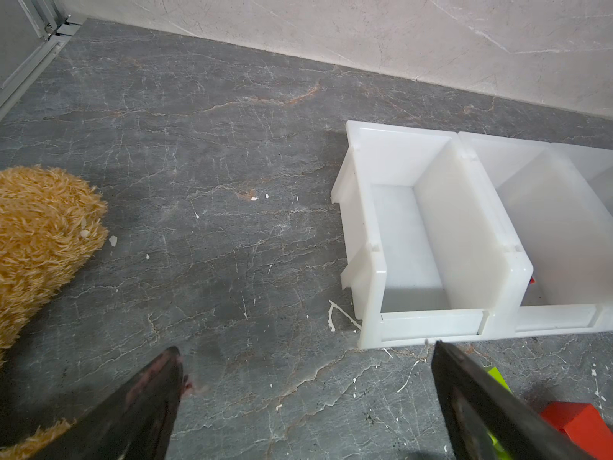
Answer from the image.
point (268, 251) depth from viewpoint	0.252 m
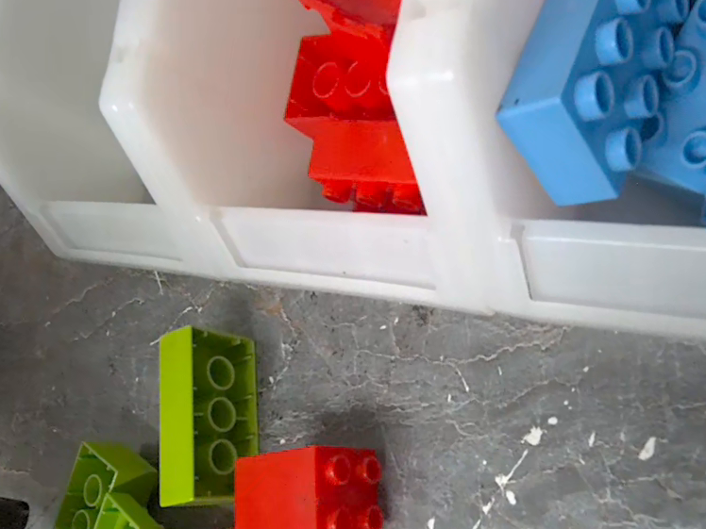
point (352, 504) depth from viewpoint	0.212 m
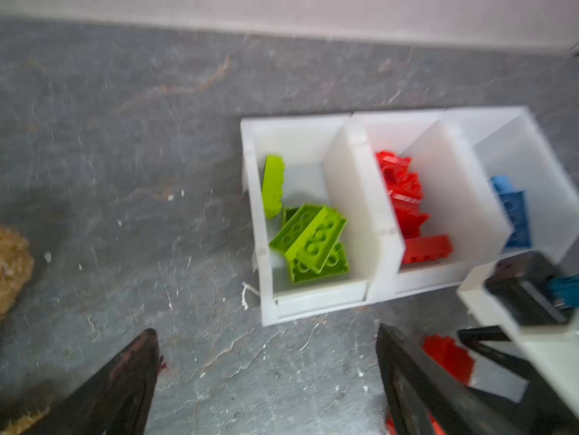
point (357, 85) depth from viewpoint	0.390 m
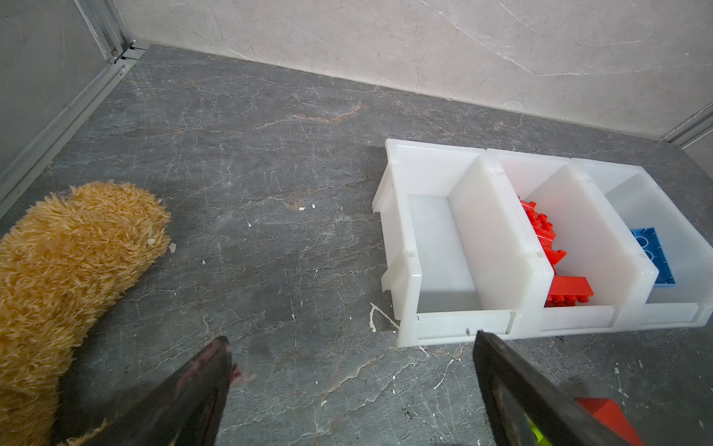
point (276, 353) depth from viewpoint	0.213 m
